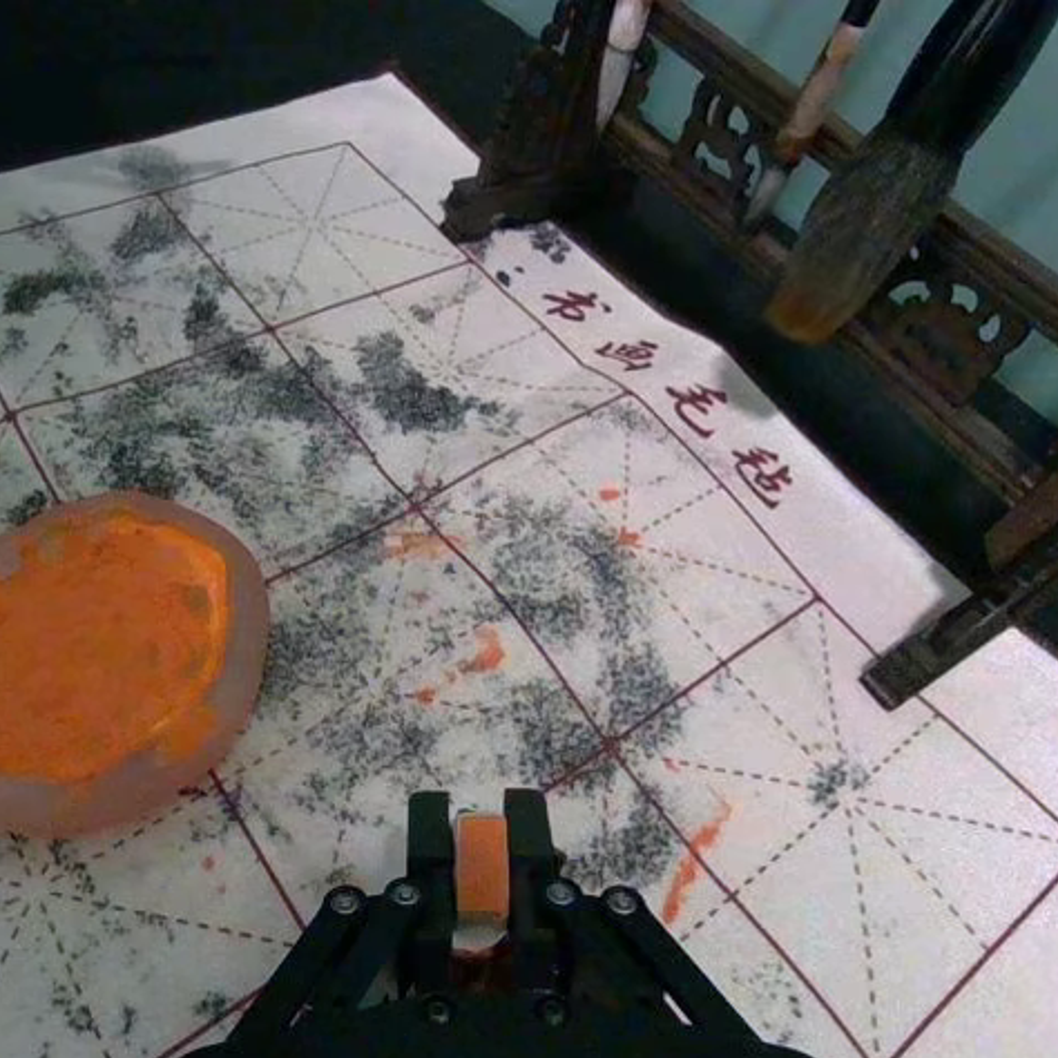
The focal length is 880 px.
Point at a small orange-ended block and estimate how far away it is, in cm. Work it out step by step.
Pixel: (481, 835)
Edge pixels: (482, 813), (482, 925)
Size in the image = 925 - 813 = 112 px
Real size ≈ 1.7 cm
Depth = focal length * real size / size in the image = 880 * 1.7 / 112 = 13.4 cm
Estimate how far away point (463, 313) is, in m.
0.359
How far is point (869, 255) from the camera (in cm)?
25.1
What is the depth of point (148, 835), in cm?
22.4
